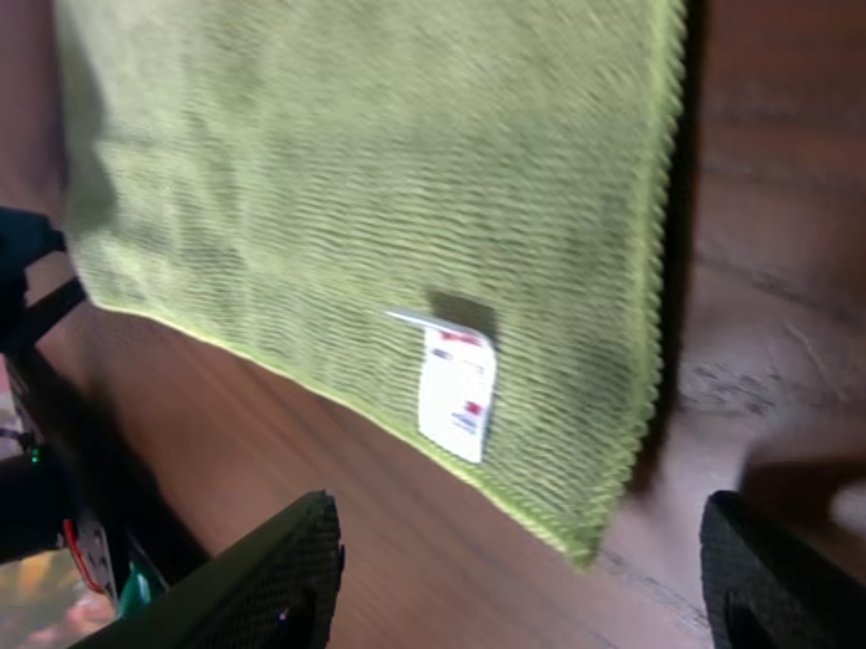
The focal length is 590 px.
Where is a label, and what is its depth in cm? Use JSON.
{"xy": [457, 377], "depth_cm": 13.3}
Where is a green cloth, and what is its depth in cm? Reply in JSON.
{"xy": [352, 159], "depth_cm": 14.2}
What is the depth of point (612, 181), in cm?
9.6
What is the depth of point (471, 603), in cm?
15.2
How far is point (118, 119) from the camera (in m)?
0.237
